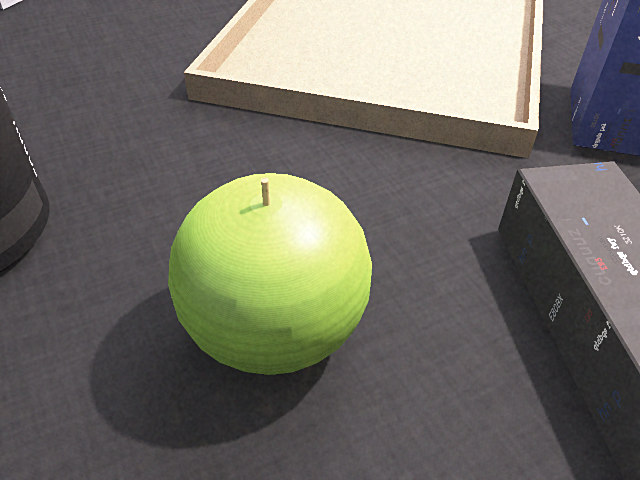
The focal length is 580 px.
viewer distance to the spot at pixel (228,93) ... 35.3 cm
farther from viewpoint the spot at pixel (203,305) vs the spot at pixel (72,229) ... the spot at pixel (72,229)
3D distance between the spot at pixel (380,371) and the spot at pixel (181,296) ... 8.5 cm
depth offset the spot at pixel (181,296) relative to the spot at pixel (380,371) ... -3.4 cm
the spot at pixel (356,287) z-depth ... 19.6 cm
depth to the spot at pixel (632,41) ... 28.7 cm
